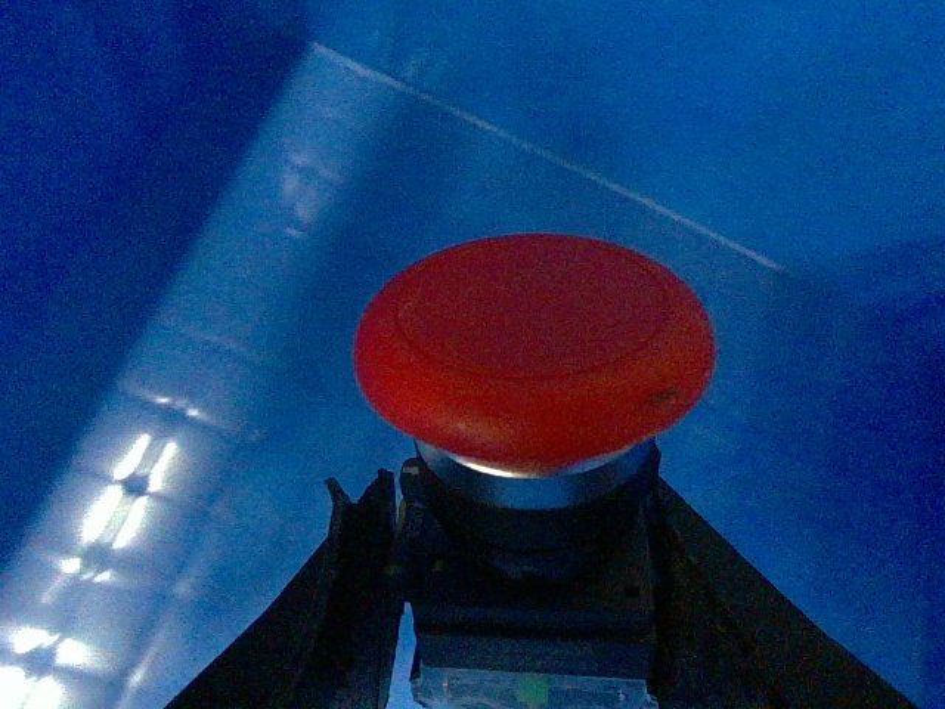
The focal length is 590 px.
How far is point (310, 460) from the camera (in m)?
0.197
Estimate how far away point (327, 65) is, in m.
0.237
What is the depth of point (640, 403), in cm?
6.1
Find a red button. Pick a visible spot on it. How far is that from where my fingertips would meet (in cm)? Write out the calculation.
Where the fingertips would meet: pixel (519, 494), depth: about 10.0 cm
Red button: pixel (533, 346), depth: about 6.5 cm
Forward = object depth - fingertip depth = 6.5 - 10.0 = -3.5 cm
Right of the fingertips: about -0.1 cm
Down from the fingertips: about -2.4 cm
Total distance = sqrt(forward^2 + right^2 + down^2) = sqrt((-3.5)^2 + (-0.1)^2 + (-2.4)^2) = 4.2 cm
